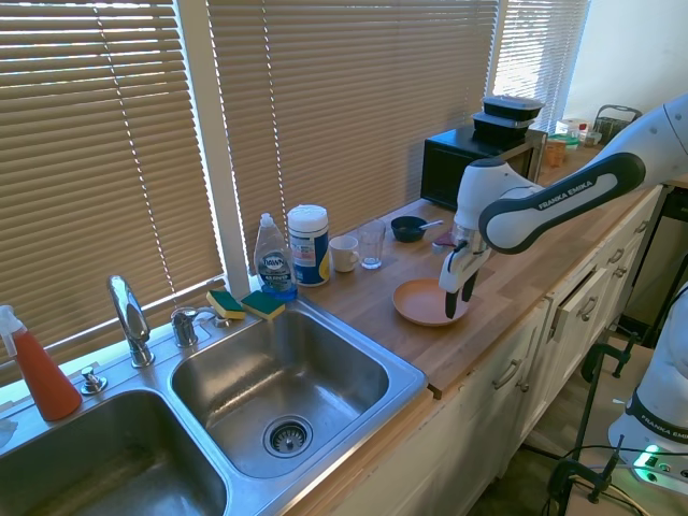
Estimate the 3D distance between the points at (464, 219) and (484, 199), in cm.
6.0
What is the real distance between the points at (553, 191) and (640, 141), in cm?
13.3
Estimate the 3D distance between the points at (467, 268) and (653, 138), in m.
0.390
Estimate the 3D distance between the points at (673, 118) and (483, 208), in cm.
31.6
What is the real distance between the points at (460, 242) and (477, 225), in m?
0.051
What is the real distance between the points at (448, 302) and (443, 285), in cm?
8.3
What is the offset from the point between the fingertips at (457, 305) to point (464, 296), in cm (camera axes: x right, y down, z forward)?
2.5, -2.0, 2.5
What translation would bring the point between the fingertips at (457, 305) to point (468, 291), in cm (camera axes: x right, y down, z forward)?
2.9, -3.2, 1.5
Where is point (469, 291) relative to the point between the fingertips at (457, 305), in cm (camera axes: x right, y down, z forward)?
3.1, -3.2, 1.3
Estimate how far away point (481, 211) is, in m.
0.842
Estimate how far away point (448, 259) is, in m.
0.853
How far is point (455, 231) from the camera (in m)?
0.897
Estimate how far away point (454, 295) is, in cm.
93.2
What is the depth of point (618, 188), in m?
0.644
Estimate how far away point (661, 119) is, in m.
0.625
